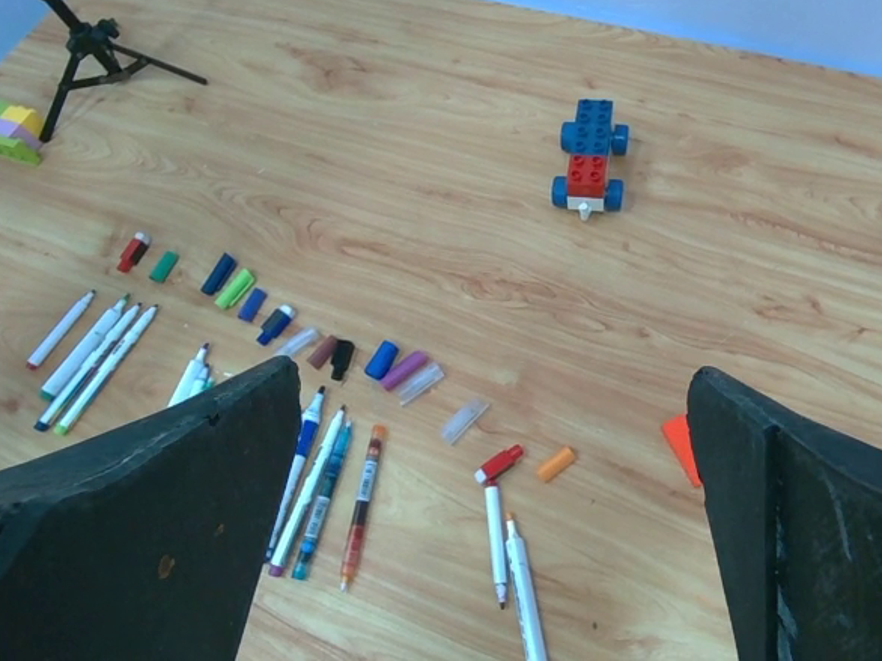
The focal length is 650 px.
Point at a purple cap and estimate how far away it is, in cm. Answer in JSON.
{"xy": [416, 359], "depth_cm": 53.2}
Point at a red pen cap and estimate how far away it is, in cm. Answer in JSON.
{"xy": [504, 458], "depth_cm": 48.4}
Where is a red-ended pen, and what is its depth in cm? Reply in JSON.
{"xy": [377, 431], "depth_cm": 51.1}
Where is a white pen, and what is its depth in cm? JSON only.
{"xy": [57, 333], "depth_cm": 58.5}
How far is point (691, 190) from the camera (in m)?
0.587
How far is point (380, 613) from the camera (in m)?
0.454
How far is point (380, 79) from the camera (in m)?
0.696
